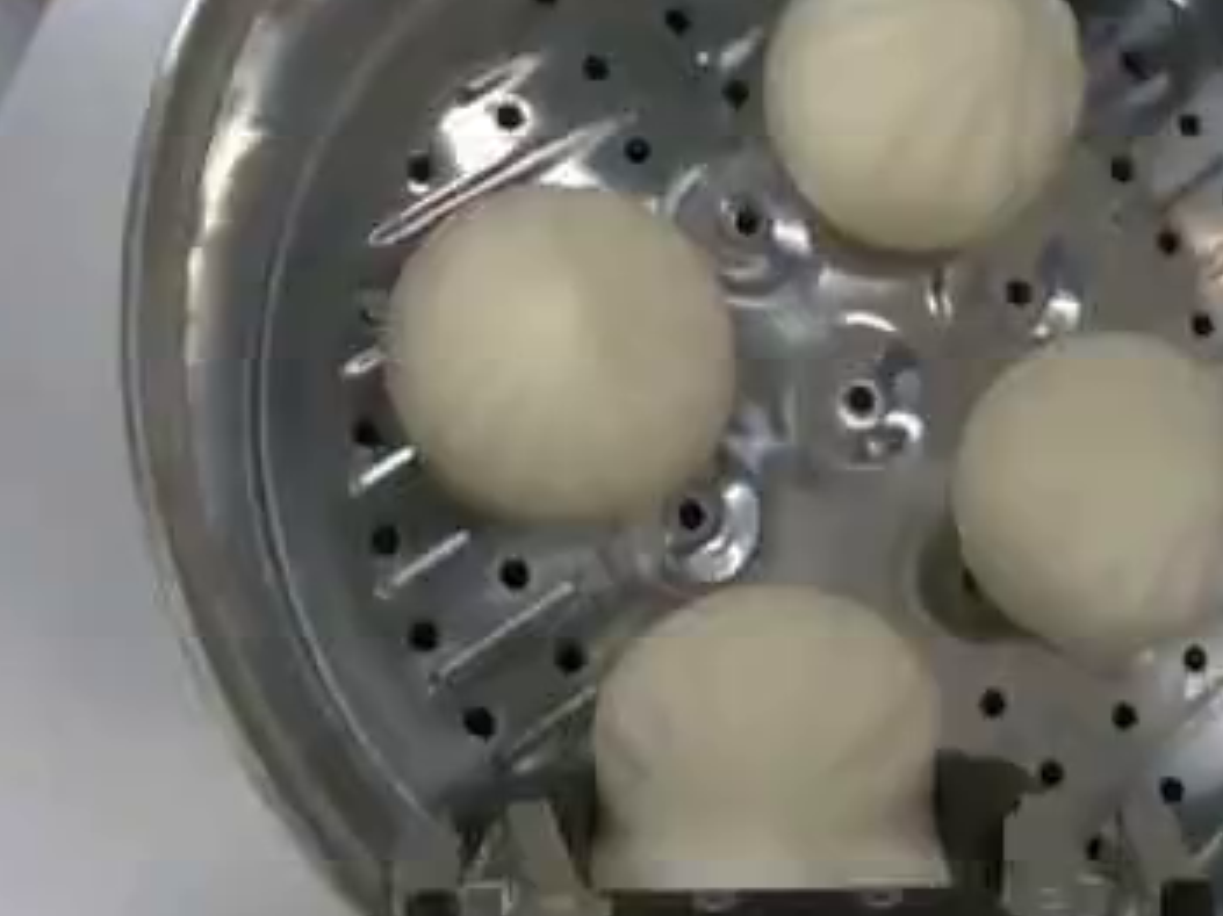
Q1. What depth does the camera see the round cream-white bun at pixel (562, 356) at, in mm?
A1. 223 mm

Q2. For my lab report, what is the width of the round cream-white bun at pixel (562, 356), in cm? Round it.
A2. 7 cm

